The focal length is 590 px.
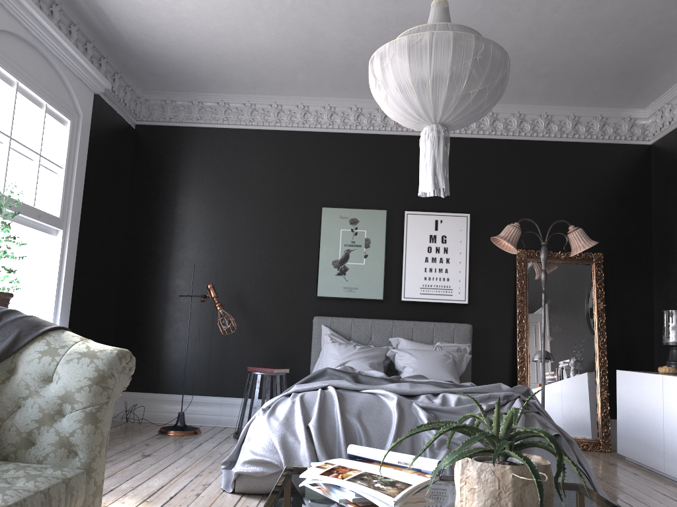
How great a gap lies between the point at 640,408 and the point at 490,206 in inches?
105

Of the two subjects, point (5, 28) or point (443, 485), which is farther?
point (5, 28)

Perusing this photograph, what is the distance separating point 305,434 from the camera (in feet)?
12.4

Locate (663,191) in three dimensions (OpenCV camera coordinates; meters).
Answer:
(3.65, -0.83, 6.59)

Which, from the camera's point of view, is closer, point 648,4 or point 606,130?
point 648,4

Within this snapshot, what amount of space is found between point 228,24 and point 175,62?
1.10m

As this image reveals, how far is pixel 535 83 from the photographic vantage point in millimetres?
6343

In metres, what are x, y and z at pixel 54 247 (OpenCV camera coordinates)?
(-2.57, -0.16, 5.30)

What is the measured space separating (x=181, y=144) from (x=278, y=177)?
1.26 meters

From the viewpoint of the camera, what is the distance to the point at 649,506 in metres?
4.09

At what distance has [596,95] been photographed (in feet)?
21.5

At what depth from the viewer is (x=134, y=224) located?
6987mm

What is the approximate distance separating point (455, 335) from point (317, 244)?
189cm

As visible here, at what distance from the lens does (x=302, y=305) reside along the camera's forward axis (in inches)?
268

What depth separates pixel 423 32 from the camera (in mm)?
3057

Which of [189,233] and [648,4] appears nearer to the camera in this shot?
[648,4]

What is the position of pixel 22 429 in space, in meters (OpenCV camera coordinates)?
(-1.42, 0.74, 2.63)

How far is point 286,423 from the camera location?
3.93m

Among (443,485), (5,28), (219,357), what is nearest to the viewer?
(443,485)

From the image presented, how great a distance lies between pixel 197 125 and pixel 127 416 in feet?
11.5

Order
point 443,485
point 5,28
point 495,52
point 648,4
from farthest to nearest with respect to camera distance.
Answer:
point 648,4 → point 5,28 → point 495,52 → point 443,485

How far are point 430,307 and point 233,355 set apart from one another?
233 cm

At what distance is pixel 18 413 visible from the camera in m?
2.66
